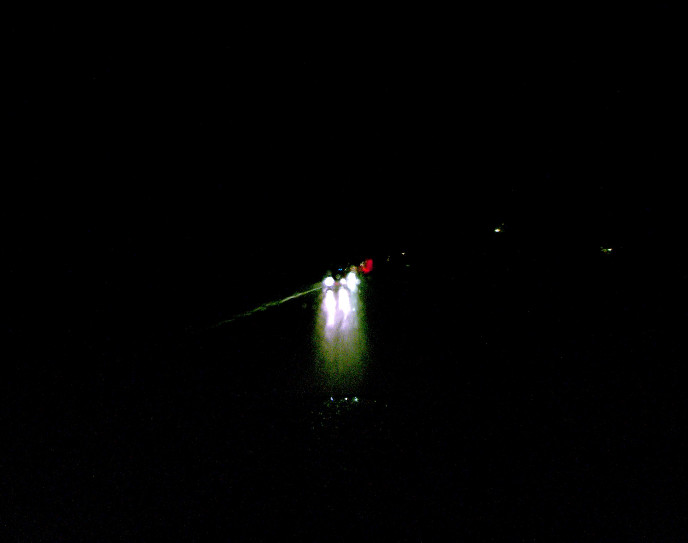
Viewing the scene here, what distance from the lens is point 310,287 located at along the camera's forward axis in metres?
26.7

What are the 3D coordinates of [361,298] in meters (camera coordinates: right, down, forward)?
(0.99, 1.52, 14.90)

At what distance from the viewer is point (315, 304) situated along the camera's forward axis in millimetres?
13167

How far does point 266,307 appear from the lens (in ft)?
39.7

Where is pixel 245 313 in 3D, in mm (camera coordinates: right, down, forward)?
(-4445, 1739, 10771)

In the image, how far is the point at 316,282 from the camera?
114ft

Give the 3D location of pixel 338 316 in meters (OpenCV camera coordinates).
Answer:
(-0.29, 1.64, 9.42)

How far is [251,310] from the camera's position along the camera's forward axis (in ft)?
38.0

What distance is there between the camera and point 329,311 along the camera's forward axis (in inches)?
426

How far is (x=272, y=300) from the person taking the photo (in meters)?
16.6

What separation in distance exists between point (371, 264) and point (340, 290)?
58.0 m

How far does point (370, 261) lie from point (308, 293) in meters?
60.6

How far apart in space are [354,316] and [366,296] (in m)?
7.33

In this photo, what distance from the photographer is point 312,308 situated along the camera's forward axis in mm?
11845

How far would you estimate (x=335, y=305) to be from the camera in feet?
41.6
